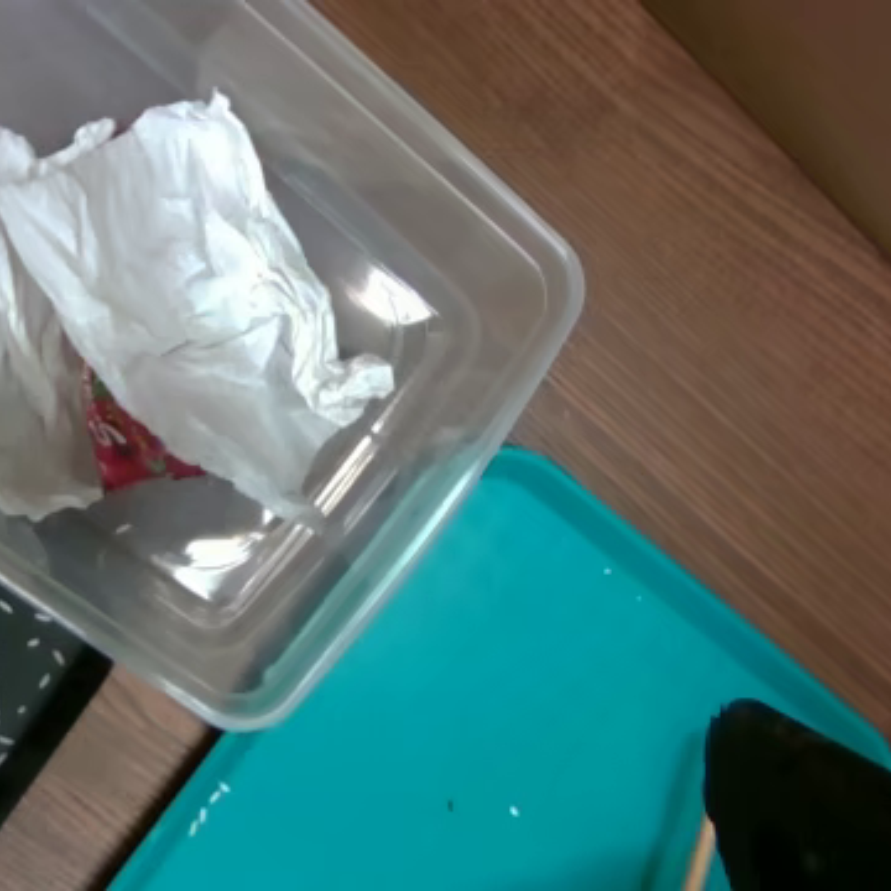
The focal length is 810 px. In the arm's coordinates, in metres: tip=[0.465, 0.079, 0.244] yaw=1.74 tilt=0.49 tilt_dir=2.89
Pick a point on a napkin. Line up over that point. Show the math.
Napkin: at (154, 298)
Where the gripper would land: (201, 520)
Offset right in the picture ≈ -0.020 m
Offset up in the picture ≈ 0.086 m
Picture right, in the arm's axes = (cos(yaw), sin(yaw)) = (cos(1.74), sin(1.74)) = (-0.168, 0.986)
Picture up, in the arm's axes = (-sin(yaw), cos(yaw)) = (-0.986, -0.168)
Move = offset right × picture right + offset up × picture up = -0.020 × (-0.168, 0.986) + 0.086 × (-0.986, -0.168) = (-0.081, -0.034) m
New position = tip + move = (0.465, 0.079) + (-0.081, -0.034) = (0.384, 0.045) m
Length of the move = √((-0.081)² + (-0.034)²) = 0.088 m
Lined up before moving (within 0.02 m)? 0.088 ≥ 0.02, so no
